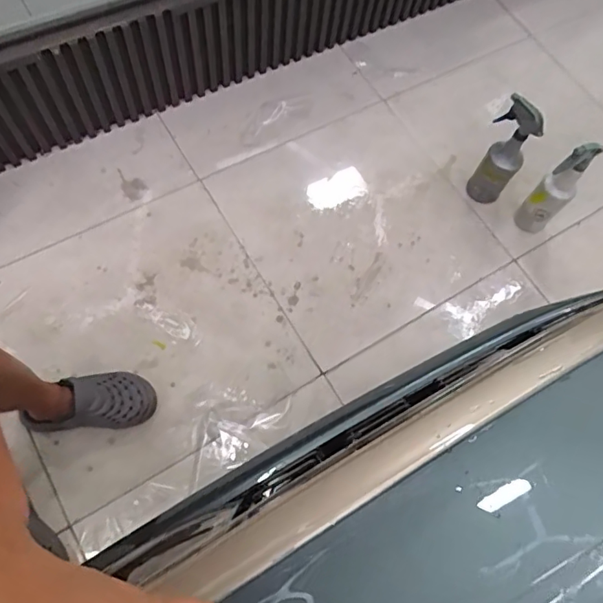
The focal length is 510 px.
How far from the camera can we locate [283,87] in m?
1.646

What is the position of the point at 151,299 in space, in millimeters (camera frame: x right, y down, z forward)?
(-373, -4, 1257)

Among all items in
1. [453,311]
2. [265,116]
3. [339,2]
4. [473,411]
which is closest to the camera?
[473,411]

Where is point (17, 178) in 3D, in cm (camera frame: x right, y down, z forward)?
(-75.7, -32.8, 134.8)

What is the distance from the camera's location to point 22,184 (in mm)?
1350

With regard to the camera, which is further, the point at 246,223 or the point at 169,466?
the point at 246,223

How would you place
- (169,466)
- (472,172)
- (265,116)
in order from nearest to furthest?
(169,466) < (472,172) < (265,116)

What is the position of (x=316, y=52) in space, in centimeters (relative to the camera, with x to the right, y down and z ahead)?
(5.2, -88.8, 180.1)

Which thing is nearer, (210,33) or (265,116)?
(210,33)

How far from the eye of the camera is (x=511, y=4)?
1.698 metres

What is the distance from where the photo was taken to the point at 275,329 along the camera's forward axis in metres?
1.222

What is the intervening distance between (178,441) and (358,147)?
1.010m

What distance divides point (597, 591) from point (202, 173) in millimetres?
1352

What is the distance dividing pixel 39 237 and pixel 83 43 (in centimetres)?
48.7

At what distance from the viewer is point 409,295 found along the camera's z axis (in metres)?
1.280

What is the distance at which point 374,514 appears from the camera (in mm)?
255

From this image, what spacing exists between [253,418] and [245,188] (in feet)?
2.164

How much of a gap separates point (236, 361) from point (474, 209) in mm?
778

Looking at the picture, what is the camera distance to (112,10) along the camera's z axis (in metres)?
1.237

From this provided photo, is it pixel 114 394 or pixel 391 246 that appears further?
pixel 391 246

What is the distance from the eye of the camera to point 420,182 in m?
1.476

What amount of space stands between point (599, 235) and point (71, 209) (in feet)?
4.907

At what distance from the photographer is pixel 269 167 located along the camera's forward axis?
1.491 m
